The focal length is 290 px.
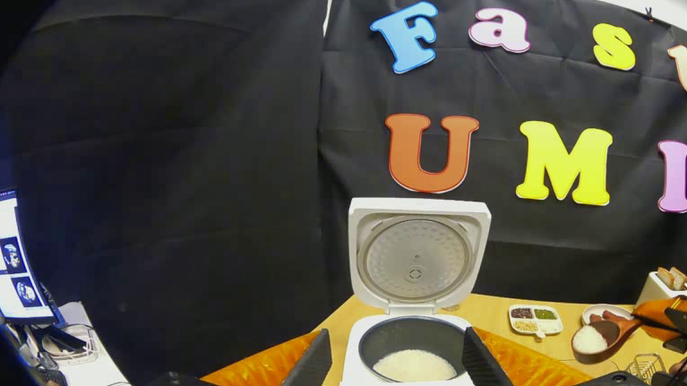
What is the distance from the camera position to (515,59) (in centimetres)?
71.5

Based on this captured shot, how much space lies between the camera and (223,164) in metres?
0.772

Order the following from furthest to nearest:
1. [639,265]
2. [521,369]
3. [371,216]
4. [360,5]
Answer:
[360,5] > [639,265] > [371,216] > [521,369]

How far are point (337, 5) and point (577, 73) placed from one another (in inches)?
37.69

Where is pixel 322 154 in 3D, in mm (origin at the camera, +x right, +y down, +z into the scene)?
(-80, -155, 1015)

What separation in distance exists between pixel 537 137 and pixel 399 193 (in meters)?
0.501

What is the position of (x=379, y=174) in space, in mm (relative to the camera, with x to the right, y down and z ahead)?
(119, -72, 950)

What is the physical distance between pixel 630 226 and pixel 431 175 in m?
0.708

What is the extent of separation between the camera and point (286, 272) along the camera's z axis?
92.7 cm

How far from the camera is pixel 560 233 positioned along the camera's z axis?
691mm

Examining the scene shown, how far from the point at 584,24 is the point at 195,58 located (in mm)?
1251

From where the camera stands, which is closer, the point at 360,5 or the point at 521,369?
the point at 521,369

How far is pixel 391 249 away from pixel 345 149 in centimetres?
60.7

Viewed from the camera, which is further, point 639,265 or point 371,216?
point 639,265

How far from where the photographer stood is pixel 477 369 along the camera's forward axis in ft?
0.329

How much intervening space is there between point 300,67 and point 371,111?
0.312 meters

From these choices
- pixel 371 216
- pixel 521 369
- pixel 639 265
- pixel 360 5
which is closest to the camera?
pixel 521 369

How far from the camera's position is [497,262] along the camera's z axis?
788 mm

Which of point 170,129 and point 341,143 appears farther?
point 341,143

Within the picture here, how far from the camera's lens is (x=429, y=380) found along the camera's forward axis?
1.211 ft

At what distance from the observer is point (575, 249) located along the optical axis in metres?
0.663

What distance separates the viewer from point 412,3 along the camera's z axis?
854 mm

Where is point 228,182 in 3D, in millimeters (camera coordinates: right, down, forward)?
(-337, -38, 789)
